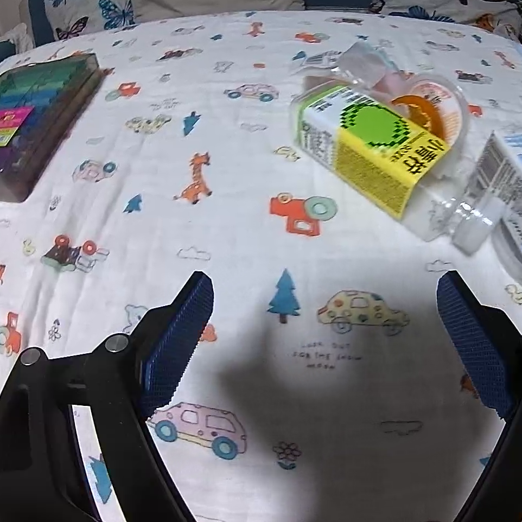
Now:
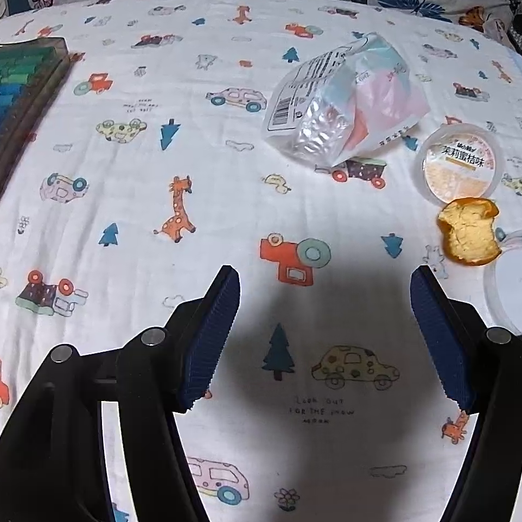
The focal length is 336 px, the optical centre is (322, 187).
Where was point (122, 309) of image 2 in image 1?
[140, 261]
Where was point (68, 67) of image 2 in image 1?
[99, 80]
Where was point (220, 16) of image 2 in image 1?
[235, 31]
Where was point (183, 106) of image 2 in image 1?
[203, 101]
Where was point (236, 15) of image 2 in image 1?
[250, 30]
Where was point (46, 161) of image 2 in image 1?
[79, 152]
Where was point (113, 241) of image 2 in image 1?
[136, 208]
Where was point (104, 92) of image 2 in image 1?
[132, 97]
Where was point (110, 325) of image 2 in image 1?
[127, 276]
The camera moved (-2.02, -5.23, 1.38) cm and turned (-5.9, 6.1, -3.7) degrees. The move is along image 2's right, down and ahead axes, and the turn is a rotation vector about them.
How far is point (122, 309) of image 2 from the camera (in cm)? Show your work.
Match in image 1: (140, 261)
Lens distortion: too large to triangulate
Depth: about 16.6 cm
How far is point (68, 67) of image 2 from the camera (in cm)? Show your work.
Match in image 1: (99, 80)
Lens distortion: too large to triangulate
Depth: about 27.6 cm
